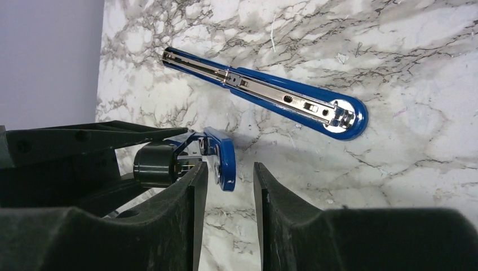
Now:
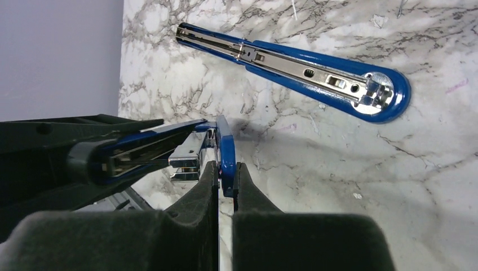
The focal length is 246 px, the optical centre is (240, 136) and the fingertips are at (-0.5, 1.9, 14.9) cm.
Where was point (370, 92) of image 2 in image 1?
[337, 116]
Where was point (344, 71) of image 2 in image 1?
[316, 99]
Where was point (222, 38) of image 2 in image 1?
[208, 63]
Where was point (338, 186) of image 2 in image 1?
[314, 194]
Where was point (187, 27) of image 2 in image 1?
[173, 51]
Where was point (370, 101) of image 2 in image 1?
[337, 123]
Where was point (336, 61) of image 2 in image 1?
[309, 89]
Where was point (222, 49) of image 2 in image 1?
[208, 73]
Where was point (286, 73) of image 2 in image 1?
[268, 97]
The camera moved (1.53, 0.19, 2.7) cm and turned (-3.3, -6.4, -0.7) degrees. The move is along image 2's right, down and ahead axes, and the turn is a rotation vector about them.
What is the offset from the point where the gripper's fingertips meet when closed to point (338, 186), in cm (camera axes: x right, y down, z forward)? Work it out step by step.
In image 1: (314, 194)
Lens distortion: small
With the camera's turn undone = (314, 194) rotated by (3.3, 6.4, 0.7) degrees = (343, 182)
Disparity in x = 343 - 338 = 5 px, too small to triangulate
Estimated depth ≈ 18.9 cm
Right of the camera = (x - centre x) × depth / focal length = (338 - 240) × 18.9 / 246 = 7.5 cm
Down from the camera = (y - centre y) × depth / focal length = (186 - 136) × 18.9 / 246 = 3.8 cm
From the fingertips = (right, down, depth) - fingertips = (7.5, 3.8, 18.9) - (-0.5, 1.9, 14.9) = (8.0, 1.9, 4.0) cm
Between the fingers? no
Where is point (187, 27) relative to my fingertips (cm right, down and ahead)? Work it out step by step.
In image 1: (173, 51)
Lens distortion: small
With the camera's turn undone = (173, 51) rotated by (3.3, 6.4, 0.7) degrees = (202, 36)
Disparity in x = 202 - 187 = 15 px
Pixels from centre = 202 - 240 = -38 px
Depth = (focal length × move right - pixels from centre × move ahead) / disparity = (246 × 1.53 - (-38) × 2.7) / 15 = (376.38 - (-102.6)) / 15 = 478.98 / 15 = 31.9 cm
Right of the camera ≈ -6.9 cm
Down from the camera ≈ -14.3 cm
From the fingertips = (right, down, depth) - fingertips = (-6.9, -14.3, 31.9) - (-0.5, 1.9, 14.9) = (-6.4, -16.2, 17.0) cm
Between the fingers? no
